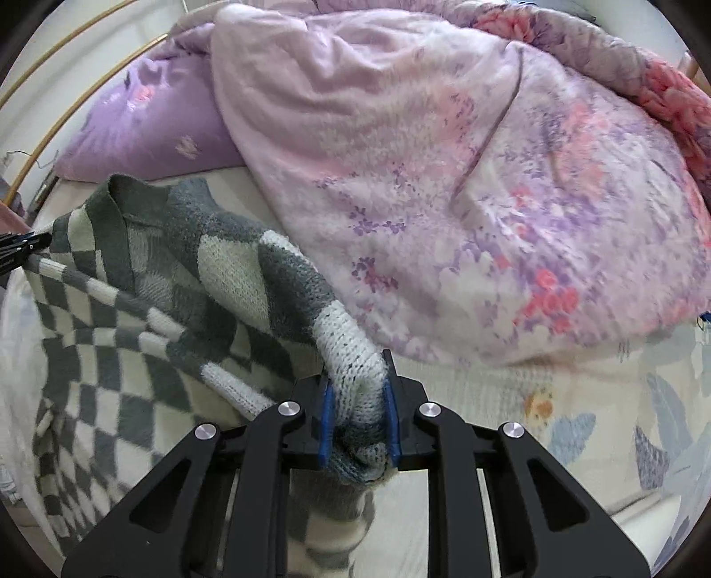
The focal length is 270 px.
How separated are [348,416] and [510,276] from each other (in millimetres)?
169

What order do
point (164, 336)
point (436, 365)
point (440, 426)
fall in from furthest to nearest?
1. point (436, 365)
2. point (164, 336)
3. point (440, 426)

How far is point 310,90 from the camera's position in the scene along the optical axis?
0.243 m

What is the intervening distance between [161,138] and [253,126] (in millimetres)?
171

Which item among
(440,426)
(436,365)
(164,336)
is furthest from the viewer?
(436,365)

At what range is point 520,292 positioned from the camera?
19.0 cm

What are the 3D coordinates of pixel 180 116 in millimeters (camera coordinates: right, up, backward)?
(-272, 270, -298)

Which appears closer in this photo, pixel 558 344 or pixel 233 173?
pixel 558 344

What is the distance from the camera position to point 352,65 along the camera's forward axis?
23.2 centimetres

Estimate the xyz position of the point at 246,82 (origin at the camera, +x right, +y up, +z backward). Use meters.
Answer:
(-0.147, 0.282, -0.271)

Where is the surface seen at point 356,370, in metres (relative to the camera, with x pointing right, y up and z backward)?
(0.001, -0.028, -0.093)

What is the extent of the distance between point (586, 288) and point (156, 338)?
1.222 ft

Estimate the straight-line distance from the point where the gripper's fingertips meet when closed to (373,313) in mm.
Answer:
124

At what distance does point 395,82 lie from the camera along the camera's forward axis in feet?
0.731

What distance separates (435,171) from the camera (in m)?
0.234

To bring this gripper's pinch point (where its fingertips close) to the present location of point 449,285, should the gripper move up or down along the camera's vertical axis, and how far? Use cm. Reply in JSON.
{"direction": "up", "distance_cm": 3.9}

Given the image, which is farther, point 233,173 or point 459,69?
point 233,173

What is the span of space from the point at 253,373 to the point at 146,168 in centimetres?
37.8

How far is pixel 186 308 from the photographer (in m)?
0.193

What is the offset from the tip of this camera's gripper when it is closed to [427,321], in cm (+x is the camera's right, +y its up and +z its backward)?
(6.3, 0.8, -10.4)

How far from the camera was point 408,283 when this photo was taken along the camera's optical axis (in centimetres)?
23.4

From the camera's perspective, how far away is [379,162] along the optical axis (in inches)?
9.68

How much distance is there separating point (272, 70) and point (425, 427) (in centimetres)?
38.7

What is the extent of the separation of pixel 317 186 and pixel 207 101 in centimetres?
27.5

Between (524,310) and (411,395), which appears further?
(524,310)

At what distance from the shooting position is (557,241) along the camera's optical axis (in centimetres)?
17.7

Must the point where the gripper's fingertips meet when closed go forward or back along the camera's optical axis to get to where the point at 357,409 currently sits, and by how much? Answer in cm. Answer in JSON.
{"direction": "back", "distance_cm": 3.7}
